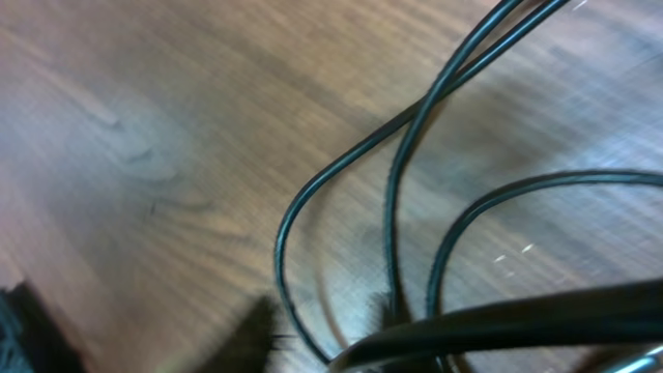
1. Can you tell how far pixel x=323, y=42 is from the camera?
~158 mm
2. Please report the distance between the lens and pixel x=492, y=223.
~133 mm
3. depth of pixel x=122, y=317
~254 mm
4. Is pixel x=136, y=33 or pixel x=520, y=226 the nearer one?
pixel x=520, y=226
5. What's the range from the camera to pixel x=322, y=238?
~168 mm
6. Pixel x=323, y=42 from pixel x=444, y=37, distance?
~55 mm
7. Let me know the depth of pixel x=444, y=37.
~134 mm
